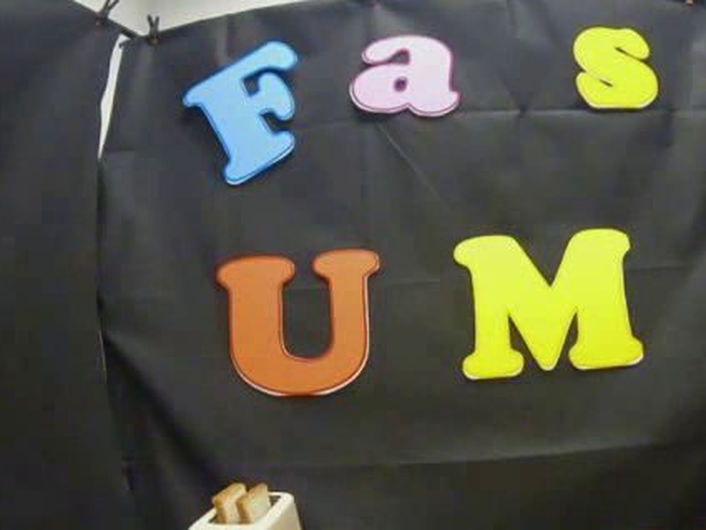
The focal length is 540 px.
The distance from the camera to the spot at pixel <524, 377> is 0.84 metres.
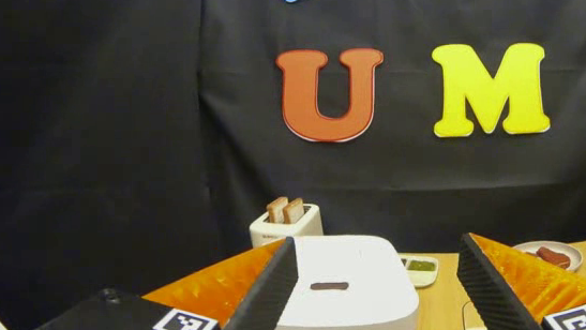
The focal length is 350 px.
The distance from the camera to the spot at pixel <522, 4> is 0.67 metres.
